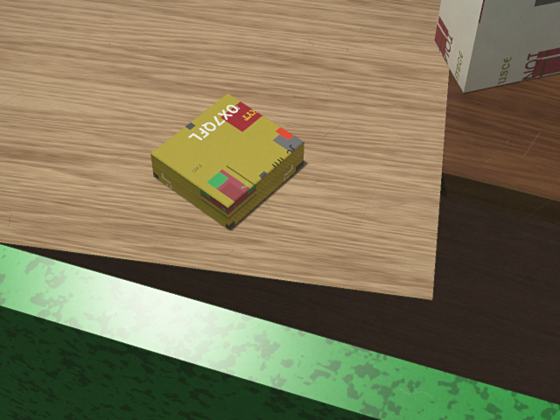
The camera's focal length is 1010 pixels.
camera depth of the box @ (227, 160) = 71 cm.
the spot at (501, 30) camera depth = 74 cm.
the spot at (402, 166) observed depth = 74 cm.
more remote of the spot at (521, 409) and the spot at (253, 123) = The spot at (253, 123).
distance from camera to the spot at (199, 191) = 69 cm.
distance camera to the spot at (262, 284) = 147 cm.
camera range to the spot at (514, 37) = 75 cm.
